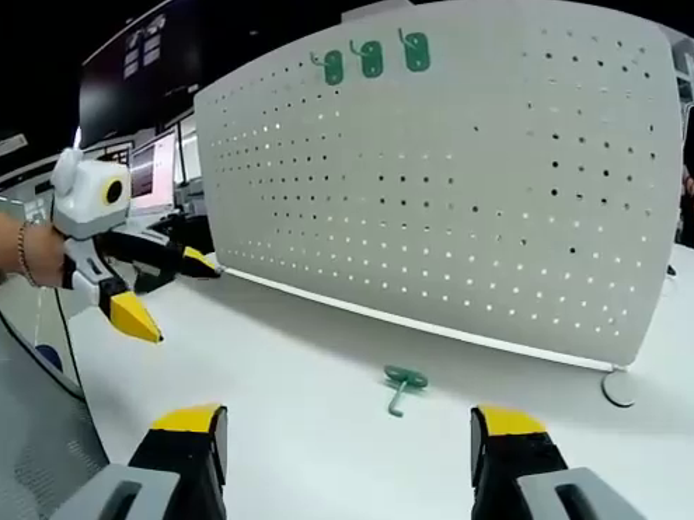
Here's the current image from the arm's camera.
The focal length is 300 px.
Input: From where this photo was taken, how far away is pixel [293, 128], in millimetres?
Output: 360 mm
Input: Please report the distance between the lens and pixel [442, 395]. [millimetres]
Output: 247 mm
Input: I need to know: is pixel [244, 224] over 1000 mm from the camera? (yes/no)
Output: No
Input: Which is the closer of the two, pixel [372, 296] or pixel [339, 435]?
Output: Pixel [339, 435]
Input: Depth-wise, pixel [290, 339] or pixel [590, 271]: which comes first?
Output: Pixel [590, 271]
